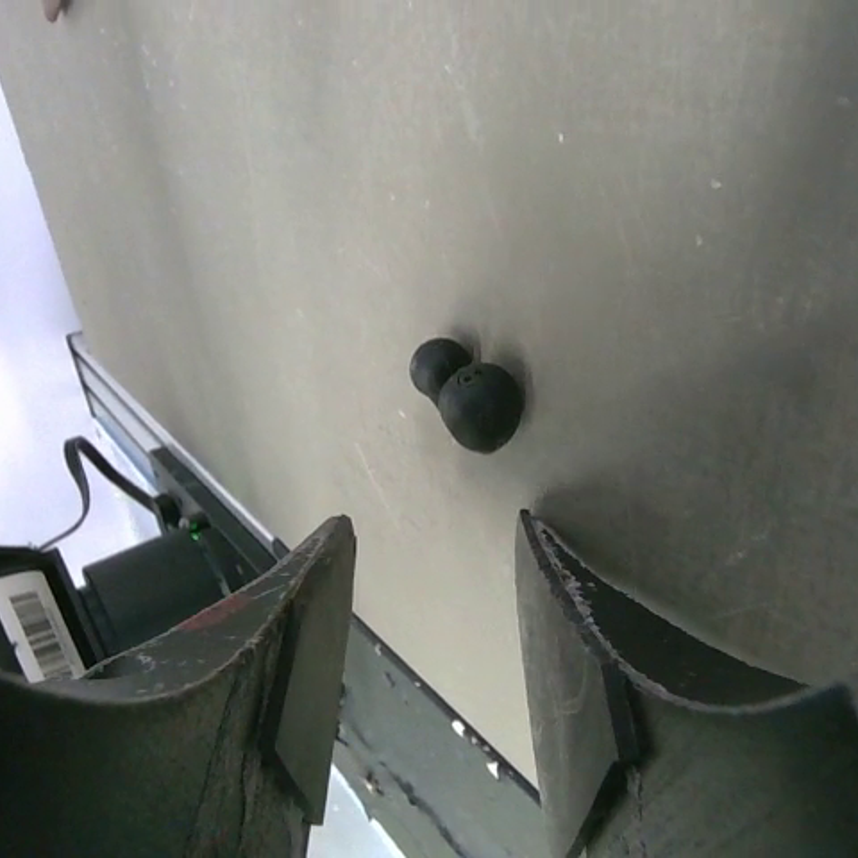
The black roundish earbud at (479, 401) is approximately 0.014 m in width.
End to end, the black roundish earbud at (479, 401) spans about 0.026 m.
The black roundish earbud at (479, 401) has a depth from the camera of 0.132 m.
